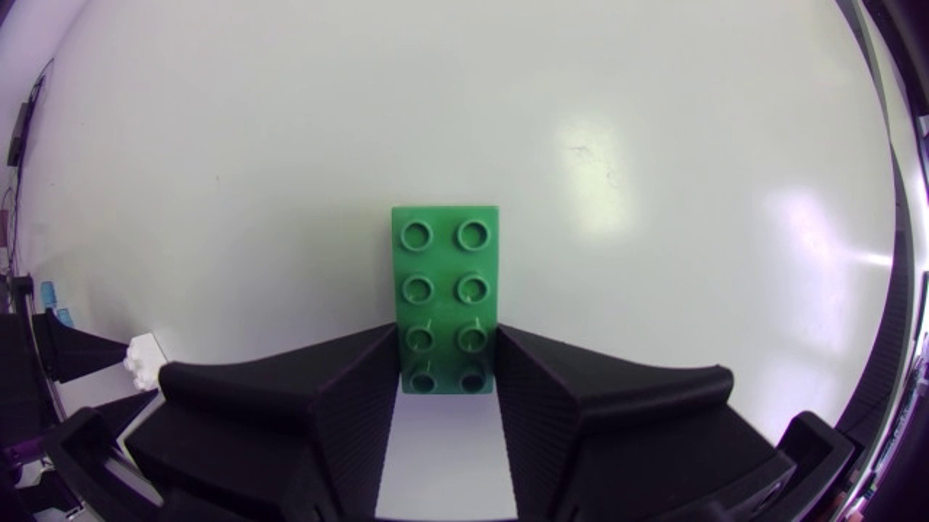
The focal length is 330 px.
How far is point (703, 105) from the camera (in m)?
0.115
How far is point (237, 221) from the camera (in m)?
0.137
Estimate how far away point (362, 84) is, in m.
0.129
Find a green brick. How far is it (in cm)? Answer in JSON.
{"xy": [446, 237], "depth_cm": 10.4}
